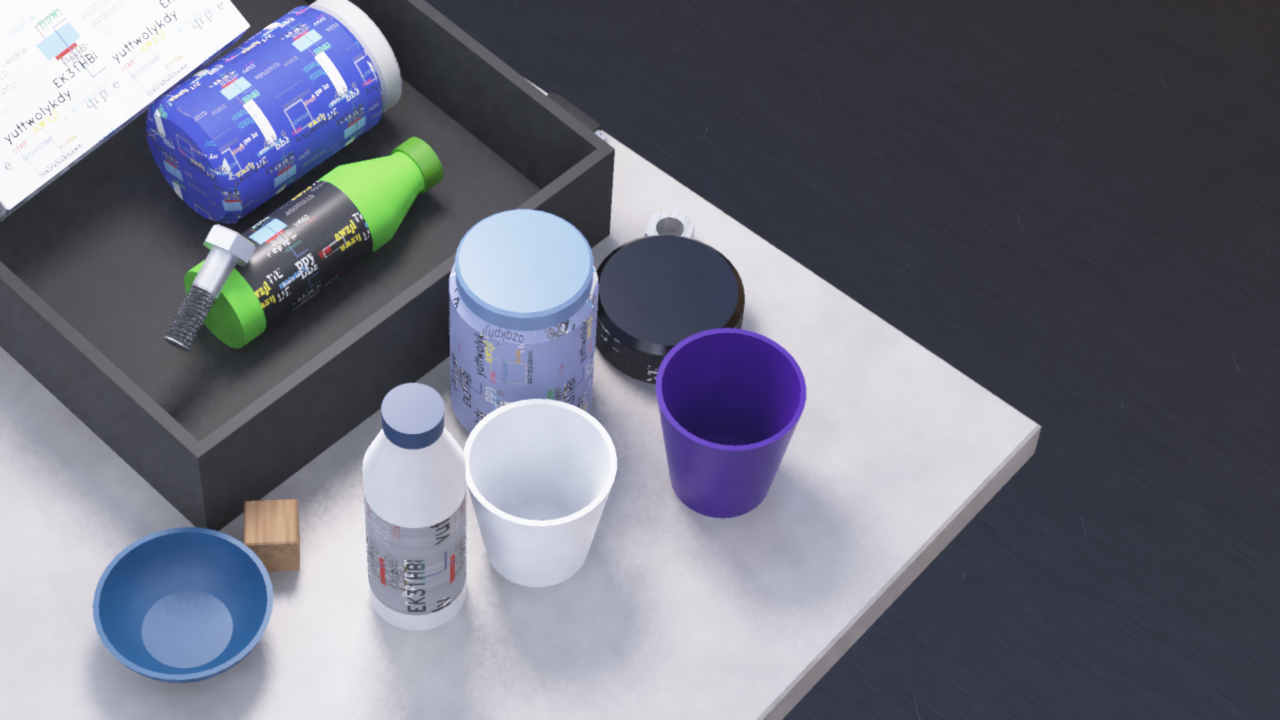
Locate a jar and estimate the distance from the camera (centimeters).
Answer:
(521, 315), 146.6 centimeters

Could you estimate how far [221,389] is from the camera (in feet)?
5.164

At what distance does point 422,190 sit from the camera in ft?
5.383

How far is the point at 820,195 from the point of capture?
9.568ft

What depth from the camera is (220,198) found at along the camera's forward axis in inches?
63.09

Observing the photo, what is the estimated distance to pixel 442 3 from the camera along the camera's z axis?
304.9 centimetres

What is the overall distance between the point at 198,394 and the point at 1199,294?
151.9 cm

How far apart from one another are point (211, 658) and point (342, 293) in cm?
24.4

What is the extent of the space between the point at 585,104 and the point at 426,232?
1343 millimetres

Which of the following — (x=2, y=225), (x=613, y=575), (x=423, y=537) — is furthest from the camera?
(x=2, y=225)

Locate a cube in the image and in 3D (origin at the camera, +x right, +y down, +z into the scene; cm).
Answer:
[273,533], at (-18.9, 9.0, 149.1)

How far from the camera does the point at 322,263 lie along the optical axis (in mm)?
1583

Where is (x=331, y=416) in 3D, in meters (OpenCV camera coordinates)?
(-0.164, 0.030, 1.539)

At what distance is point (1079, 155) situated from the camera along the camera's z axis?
2.965 meters

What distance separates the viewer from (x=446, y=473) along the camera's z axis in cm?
140.0

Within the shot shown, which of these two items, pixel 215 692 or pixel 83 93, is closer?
pixel 215 692

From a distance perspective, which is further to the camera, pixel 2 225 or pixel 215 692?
pixel 2 225

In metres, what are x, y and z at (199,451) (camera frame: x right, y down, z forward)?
(-0.223, 0.046, 1.462)

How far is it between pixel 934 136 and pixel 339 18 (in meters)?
1.415
